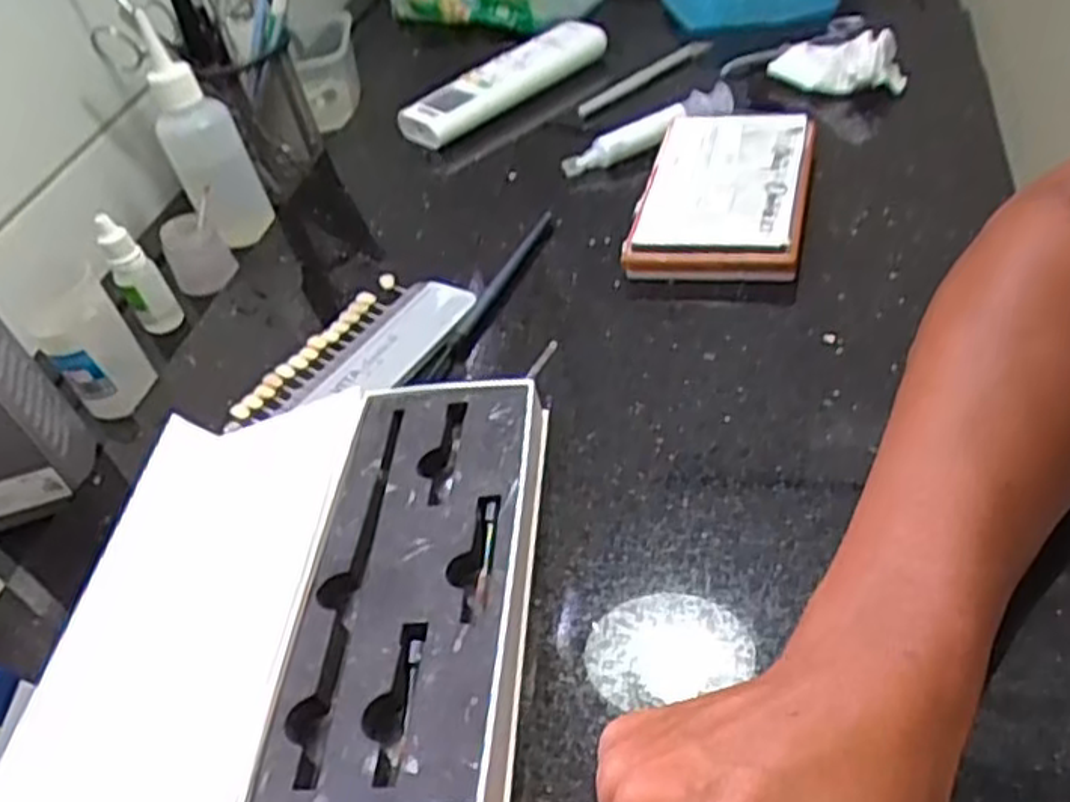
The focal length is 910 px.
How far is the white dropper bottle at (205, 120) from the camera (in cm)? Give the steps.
Endpoints: (136, 7), (255, 244)
Actual size ~ 16.9 cm
Apparent size = sqrt((255 - 136)**2 + (244 - 7)**2) = 265 px
Depth = focal length * actual size / apparent size = 910 * 16.9 / 265 = 58.0 cm
